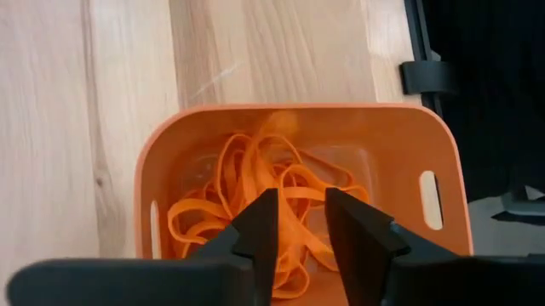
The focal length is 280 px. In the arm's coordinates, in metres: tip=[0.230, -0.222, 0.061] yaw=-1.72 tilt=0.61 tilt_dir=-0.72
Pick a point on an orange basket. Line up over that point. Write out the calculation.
Orange basket: pixel (387, 140)
Spot straight below the gripper: (255, 201)
Gap right in the image ≈ 0.075 m
Gap up in the image ≈ 0.037 m
Image right, in the arm's axes = (cos(yaw), sin(yaw)) = (cos(-1.72), sin(-1.72)) = (-0.149, -0.989)
Image up, in the arm's axes = (-sin(yaw), cos(yaw)) = (0.989, -0.149)
Move = gap right × image right + gap up × image up = 0.075 × (-0.149, -0.989) + 0.037 × (0.989, -0.149) = (0.025, -0.080) m
New position = tip + move = (0.230, -0.222) + (0.025, -0.080) = (0.255, -0.302) m
Length of the move = √(0.025² + (-0.080)²) = 0.084 m
Lined up before moving (within 0.02 m)? 0.084 ≥ 0.02, so no
